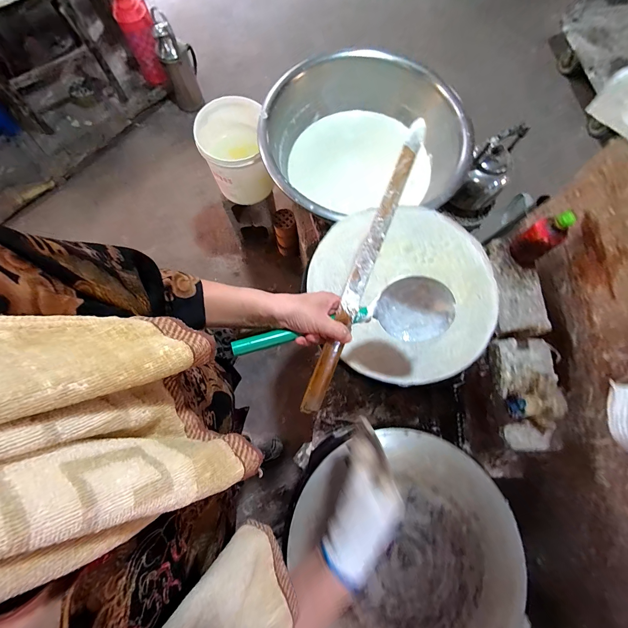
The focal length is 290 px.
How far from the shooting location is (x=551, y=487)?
857 millimetres

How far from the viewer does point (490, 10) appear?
1839 mm

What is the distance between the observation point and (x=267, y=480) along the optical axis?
1.404 m

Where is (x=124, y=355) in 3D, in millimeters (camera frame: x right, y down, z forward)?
(-111, 24, 172)

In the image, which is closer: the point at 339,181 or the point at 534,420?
the point at 534,420

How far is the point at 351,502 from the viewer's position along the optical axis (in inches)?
13.93

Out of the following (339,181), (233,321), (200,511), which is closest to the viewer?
(200,511)

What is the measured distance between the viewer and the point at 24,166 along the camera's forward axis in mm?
1697

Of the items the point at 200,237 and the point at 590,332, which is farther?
the point at 200,237

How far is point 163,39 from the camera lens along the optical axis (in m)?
1.495

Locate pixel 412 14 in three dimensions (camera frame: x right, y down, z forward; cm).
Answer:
(64.2, -194.6, 191.1)

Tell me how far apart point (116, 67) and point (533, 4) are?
253.0cm

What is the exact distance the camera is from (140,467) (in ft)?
0.524

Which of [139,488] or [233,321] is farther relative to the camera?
[233,321]

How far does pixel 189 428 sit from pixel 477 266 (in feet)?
2.042

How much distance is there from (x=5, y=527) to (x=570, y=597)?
1.283m

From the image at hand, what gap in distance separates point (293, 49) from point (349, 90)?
149.2 cm

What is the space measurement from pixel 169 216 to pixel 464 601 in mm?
1917

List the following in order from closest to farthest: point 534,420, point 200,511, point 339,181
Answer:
point 200,511 < point 534,420 < point 339,181

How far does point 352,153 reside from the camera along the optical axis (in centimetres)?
108.2

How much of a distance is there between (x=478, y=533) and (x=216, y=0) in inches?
119.68

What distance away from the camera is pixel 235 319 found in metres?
0.400

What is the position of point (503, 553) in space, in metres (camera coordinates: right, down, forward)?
(0.317, 0.400, 0.491)
